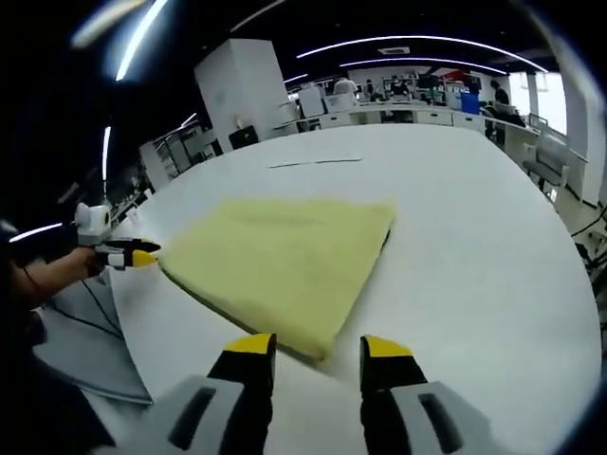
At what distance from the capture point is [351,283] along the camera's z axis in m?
0.172

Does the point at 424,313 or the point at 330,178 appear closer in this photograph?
the point at 424,313

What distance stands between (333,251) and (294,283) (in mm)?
53

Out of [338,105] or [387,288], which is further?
[338,105]

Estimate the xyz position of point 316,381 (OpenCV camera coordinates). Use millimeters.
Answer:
(2, 101, 120)

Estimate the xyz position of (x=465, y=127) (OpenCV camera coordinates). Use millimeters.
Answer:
(1588, -1213, 1385)

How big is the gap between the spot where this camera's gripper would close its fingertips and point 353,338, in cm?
3.3

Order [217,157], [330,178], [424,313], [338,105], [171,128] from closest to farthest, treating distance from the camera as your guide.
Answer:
1. [424,313]
2. [330,178]
3. [217,157]
4. [338,105]
5. [171,128]

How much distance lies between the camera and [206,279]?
232 mm

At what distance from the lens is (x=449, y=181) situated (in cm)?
28.5

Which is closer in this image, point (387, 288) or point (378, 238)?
point (387, 288)

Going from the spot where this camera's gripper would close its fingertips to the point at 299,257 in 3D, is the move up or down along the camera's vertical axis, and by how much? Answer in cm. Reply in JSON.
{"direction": "up", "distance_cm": 4.0}

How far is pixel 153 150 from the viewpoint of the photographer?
3947 mm

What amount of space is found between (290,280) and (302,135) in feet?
3.000

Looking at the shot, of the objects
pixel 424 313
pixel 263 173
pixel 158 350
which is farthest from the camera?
pixel 263 173

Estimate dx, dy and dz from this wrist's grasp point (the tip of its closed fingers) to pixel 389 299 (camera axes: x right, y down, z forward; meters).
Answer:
(0.055, -0.006, 0.035)

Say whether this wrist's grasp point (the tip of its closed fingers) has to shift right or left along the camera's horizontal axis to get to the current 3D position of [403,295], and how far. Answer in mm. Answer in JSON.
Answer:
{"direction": "right", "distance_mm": 68}

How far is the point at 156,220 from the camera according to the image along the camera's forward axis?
0.593 metres

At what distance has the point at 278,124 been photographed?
2.526 meters

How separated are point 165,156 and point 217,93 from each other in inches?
132.22

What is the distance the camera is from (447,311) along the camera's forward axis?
13.4cm

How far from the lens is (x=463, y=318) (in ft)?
0.404

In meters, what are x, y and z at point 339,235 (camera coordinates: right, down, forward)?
(0.029, -0.008, 0.228)

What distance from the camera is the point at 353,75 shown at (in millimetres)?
3950

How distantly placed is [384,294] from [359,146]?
488 mm

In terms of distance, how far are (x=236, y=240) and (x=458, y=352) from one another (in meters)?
0.294

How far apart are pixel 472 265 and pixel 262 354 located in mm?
203
